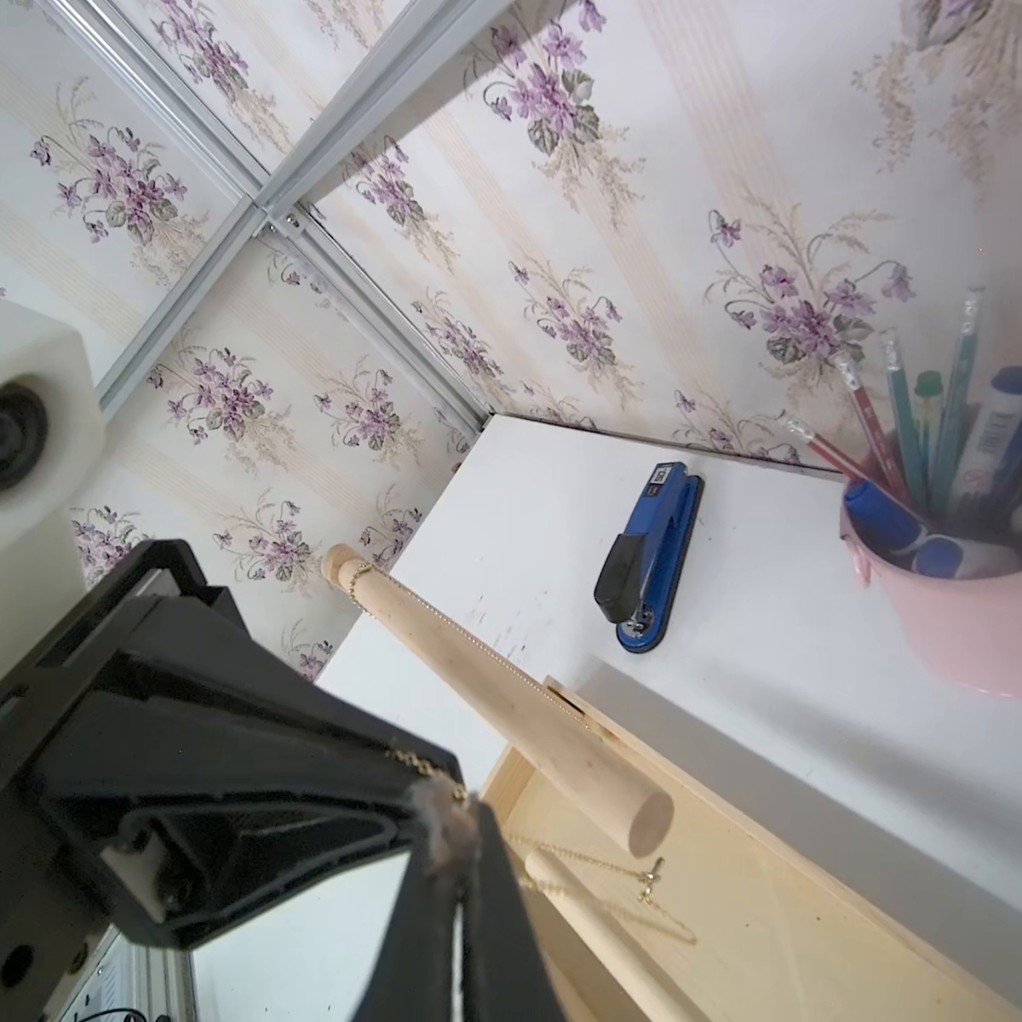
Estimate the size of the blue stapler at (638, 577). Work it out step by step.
Physical size ≈ 14.9 cm
Endpoints: (620, 644), (669, 462)
Size in pixels = √((669 − 620)² + (644 − 462)²) = 188 px
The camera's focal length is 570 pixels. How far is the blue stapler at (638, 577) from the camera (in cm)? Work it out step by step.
Depth = focal length × physical size / size in pixels = 570 × 14.9 / 188 = 45.2 cm
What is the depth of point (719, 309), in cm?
40.5
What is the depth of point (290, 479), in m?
0.791
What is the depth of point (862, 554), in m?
0.283
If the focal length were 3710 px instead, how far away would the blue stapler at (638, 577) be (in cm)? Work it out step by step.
Depth = focal length × physical size / size in pixels = 3710 × 14.9 / 188 = 294.0 cm
